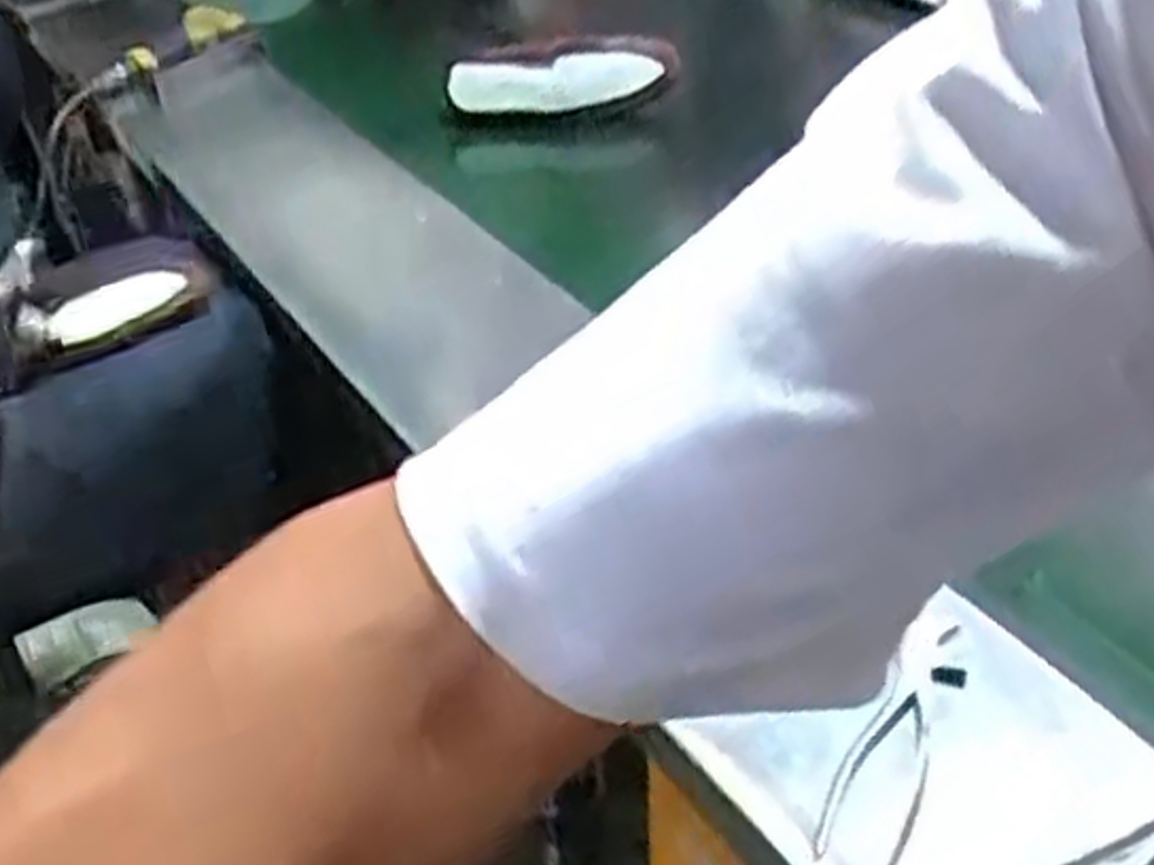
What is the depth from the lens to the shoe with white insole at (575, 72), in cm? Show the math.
Edges: (445, 90), (677, 63)
Physical size parallel to the image plane ≈ 27.7 cm
Size in pixels = √((677 - 445)² + (90 - 63)²) = 234 px
Focal length ≈ 1340 px
Depth = focal length · physical size / size in pixels = 1340 · 27.7 / 234 = 158.6 cm
